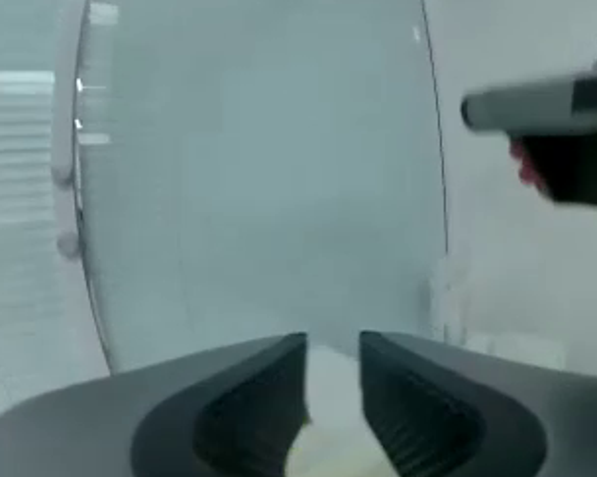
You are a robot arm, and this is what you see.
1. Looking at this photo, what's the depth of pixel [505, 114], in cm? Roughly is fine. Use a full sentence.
The depth of pixel [505, 114] is 10 cm.
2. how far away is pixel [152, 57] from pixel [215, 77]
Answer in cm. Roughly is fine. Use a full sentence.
Pixel [215, 77] and pixel [152, 57] sit about 12 cm from each other.
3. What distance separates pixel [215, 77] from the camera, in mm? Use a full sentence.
The camera is separated from pixel [215, 77] by 511 mm.
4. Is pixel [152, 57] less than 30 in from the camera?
Yes
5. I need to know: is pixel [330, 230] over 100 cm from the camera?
No
